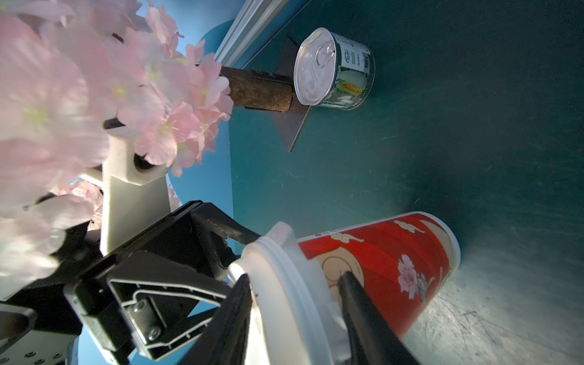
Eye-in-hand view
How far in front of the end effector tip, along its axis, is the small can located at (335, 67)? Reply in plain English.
Only counting the approach direction, the small can located at (335, 67) is forward of the fingertip plane by 16.8 centimetres.
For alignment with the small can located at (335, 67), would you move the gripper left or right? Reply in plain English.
The lateral correction needed for the small can located at (335, 67) is to the right.
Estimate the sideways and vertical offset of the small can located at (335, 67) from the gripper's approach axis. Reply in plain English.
The sideways and vertical offset from the gripper's axis to the small can located at (335, 67) is 4.2 centimetres to the right and 8.6 centimetres up.
